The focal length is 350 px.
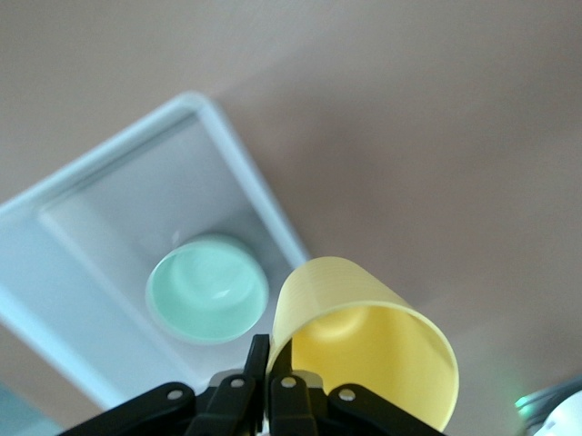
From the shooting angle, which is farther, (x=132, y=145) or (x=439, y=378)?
(x=132, y=145)

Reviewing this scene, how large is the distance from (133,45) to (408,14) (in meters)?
0.247

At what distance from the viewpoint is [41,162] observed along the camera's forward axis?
1.128 feet

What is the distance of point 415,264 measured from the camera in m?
0.426

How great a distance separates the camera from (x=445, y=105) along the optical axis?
0.350m

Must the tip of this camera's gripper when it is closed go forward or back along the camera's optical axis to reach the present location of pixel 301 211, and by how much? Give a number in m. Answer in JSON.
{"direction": "forward", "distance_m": 0.221}

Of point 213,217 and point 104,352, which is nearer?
point 213,217

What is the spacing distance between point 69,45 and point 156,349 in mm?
351

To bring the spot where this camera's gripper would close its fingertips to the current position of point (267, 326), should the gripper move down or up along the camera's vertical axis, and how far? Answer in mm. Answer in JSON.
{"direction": "down", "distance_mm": 70}

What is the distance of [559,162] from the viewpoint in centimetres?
38.4

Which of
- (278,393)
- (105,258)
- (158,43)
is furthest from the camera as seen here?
(105,258)

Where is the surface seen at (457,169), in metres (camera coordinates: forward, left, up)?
(0.379, -0.177, 0.057)

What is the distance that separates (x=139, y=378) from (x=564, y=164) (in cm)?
58.1

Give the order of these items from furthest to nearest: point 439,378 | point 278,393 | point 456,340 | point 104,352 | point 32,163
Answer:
1. point 456,340
2. point 104,352
3. point 32,163
4. point 439,378
5. point 278,393

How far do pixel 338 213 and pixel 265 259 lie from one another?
10.0 centimetres

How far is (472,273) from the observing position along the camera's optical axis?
0.438m

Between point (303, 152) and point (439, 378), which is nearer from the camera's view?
point (439, 378)

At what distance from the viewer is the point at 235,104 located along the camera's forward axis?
335 mm

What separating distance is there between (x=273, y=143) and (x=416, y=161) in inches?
6.00

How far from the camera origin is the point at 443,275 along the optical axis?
0.436 m

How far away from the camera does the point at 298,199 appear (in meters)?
0.379

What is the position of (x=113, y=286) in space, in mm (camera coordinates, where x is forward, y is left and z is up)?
(409, 211, -76)

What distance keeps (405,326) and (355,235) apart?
0.693ft

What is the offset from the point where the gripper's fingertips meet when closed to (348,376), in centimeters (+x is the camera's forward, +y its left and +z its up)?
(4.0, -4.2, -2.8)

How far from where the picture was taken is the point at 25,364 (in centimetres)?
44.7

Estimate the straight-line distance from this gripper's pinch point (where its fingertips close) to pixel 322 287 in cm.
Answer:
3.9

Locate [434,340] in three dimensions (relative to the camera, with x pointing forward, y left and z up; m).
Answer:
(0.162, -0.065, -0.055)
